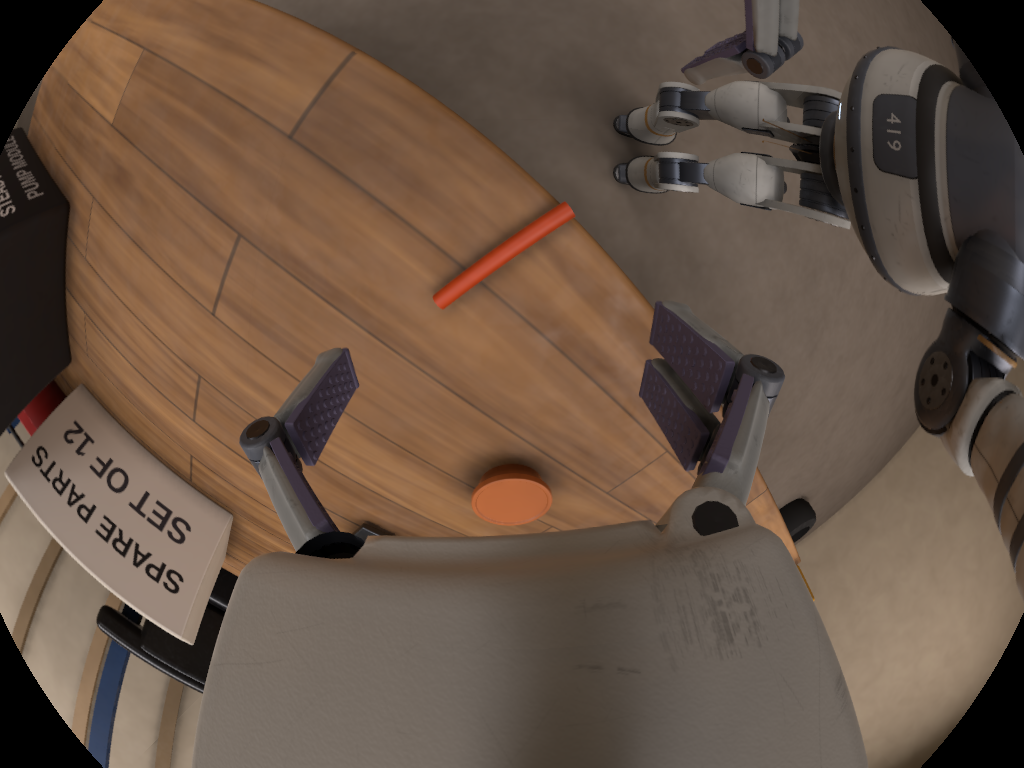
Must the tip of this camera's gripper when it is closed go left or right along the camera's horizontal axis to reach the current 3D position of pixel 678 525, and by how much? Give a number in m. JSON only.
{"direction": "right", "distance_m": 0.028}

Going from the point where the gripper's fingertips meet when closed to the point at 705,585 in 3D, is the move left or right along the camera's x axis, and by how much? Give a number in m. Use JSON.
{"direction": "right", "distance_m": 0.027}

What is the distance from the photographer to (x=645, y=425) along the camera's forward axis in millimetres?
399

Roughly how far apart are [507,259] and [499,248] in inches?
0.45

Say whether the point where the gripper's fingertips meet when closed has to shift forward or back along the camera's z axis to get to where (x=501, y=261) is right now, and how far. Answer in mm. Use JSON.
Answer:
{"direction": "forward", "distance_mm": 137}

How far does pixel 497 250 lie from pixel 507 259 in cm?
1.1

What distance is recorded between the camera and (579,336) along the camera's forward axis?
1.071ft

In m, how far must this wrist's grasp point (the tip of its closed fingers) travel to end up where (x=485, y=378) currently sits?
0.219

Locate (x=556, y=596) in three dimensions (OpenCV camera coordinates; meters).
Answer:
(0.005, 0.023, 0.032)

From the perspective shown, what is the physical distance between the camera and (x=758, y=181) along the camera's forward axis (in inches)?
15.75

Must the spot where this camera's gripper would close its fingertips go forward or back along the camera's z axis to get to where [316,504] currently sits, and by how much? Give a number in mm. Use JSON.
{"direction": "back", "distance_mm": 69}

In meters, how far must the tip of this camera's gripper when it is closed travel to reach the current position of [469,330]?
0.195

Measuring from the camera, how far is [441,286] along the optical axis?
0.955 feet

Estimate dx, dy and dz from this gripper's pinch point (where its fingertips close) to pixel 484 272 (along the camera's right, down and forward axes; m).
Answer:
(-0.018, -0.083, 0.141)

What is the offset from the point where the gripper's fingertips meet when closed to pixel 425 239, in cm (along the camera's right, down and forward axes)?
(-7.0, -11.4, 13.6)

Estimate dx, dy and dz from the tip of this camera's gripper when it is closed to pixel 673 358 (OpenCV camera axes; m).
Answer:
(0.062, 0.001, -0.020)

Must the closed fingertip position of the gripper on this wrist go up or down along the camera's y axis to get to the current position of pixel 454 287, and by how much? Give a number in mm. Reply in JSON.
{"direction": "up", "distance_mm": 72}

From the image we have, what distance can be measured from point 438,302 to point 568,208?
136mm

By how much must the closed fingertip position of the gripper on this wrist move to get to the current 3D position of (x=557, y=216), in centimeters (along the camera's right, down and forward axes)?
(4.1, -12.4, 11.7)

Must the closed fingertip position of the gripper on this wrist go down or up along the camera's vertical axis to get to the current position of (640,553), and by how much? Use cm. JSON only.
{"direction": "down", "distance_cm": 3.2}
